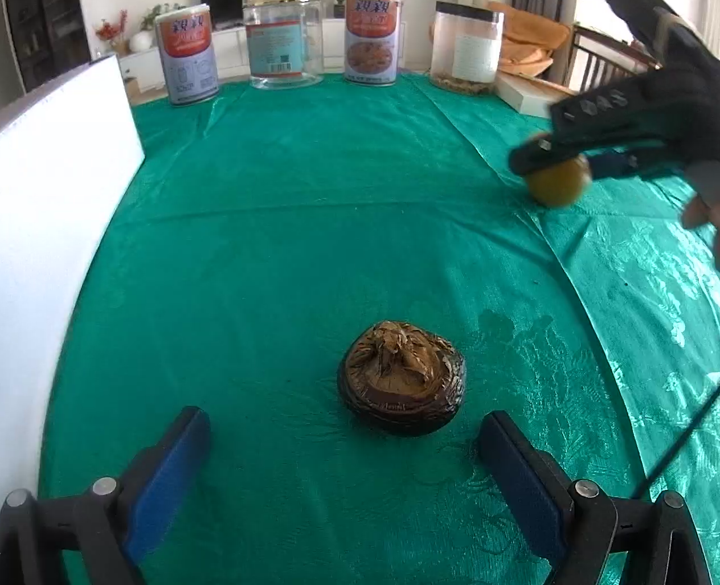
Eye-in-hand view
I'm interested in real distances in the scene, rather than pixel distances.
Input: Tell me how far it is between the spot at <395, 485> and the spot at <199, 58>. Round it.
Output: roughly 17 inches
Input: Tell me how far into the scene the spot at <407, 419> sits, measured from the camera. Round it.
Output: roughly 4 inches
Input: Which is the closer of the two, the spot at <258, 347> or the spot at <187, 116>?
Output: the spot at <258, 347>
